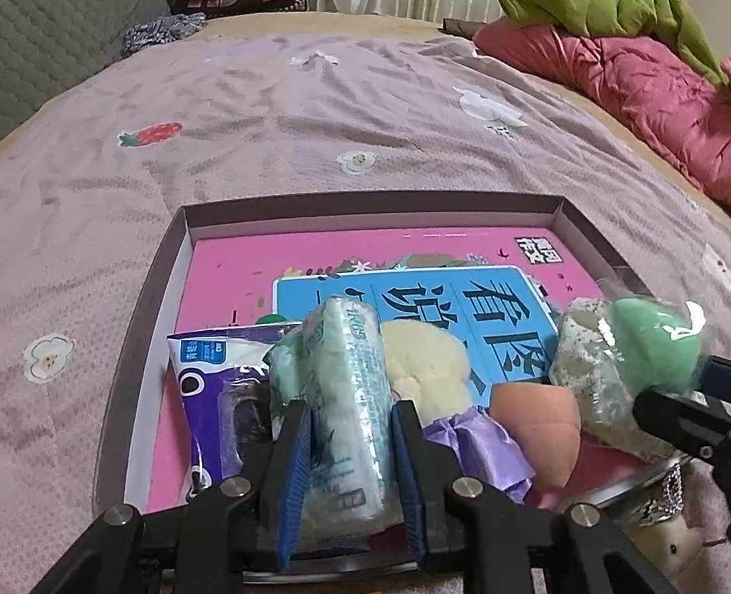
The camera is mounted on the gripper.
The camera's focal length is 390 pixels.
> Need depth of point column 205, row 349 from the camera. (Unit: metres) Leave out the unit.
0.158
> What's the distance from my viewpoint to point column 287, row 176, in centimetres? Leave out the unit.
32.0
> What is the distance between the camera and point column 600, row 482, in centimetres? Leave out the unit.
14.8
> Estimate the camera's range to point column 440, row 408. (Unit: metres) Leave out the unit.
0.135
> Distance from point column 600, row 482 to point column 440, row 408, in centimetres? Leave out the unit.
9.9
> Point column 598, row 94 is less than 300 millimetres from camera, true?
no
